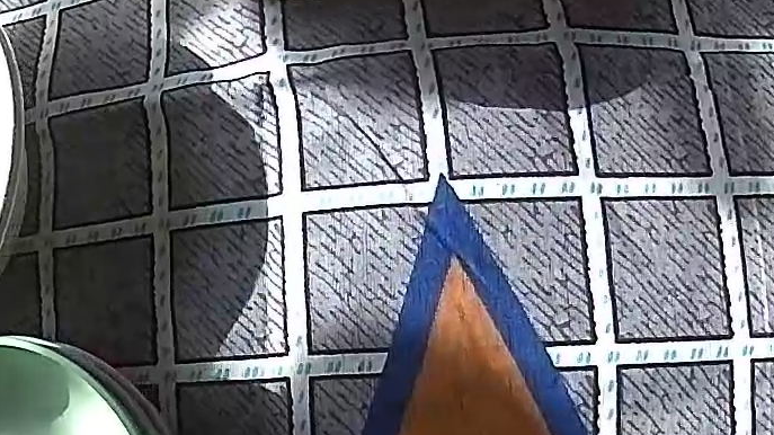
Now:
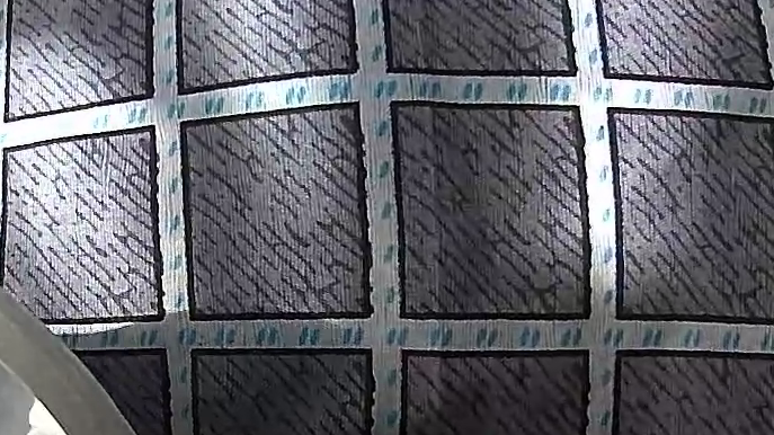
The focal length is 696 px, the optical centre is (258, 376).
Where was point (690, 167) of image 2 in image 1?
moved
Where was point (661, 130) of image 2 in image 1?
moved
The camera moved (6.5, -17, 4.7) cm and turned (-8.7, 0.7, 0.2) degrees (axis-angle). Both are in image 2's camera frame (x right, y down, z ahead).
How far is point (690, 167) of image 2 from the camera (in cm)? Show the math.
Same point in image 1: it moved, so can't triangulate
Depth ~ 10.1 cm
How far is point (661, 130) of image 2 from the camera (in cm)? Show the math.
Same point in image 1: it moved, so can't triangulate
Depth ~ 10.1 cm
